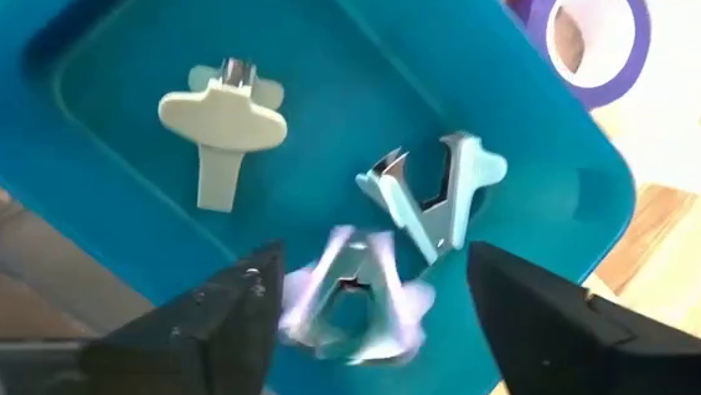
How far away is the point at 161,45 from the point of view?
15.0 centimetres

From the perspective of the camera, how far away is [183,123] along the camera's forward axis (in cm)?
11.6

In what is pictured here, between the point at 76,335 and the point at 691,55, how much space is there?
32.7 cm

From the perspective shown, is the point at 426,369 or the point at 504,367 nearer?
the point at 504,367

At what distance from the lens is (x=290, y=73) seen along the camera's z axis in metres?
0.163

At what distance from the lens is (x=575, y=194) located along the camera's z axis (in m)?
0.146

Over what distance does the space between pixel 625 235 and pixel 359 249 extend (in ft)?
0.555

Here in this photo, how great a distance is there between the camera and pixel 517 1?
163 millimetres

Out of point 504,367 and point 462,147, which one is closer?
point 504,367

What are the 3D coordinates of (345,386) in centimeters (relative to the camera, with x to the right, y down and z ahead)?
(-0.2, 6.7, 14.2)

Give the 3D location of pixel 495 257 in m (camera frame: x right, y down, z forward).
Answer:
(0.033, 0.014, 0.093)

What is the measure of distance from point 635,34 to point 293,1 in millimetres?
144

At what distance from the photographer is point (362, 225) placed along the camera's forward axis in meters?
0.178

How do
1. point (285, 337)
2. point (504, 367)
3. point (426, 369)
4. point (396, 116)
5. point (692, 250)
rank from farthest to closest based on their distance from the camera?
point (692, 250) > point (396, 116) > point (426, 369) > point (285, 337) > point (504, 367)

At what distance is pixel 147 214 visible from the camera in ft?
0.441

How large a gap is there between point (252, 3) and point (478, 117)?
0.100m

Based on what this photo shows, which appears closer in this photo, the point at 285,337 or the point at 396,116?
the point at 285,337

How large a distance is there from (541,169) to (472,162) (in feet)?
0.085

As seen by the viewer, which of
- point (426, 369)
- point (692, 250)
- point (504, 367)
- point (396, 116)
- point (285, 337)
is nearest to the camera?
point (504, 367)

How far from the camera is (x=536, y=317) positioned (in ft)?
0.247

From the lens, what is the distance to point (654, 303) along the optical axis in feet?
0.754

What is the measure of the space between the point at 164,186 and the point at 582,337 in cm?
14.5

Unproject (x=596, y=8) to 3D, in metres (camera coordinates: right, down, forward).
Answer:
(0.108, -0.083, 0.177)
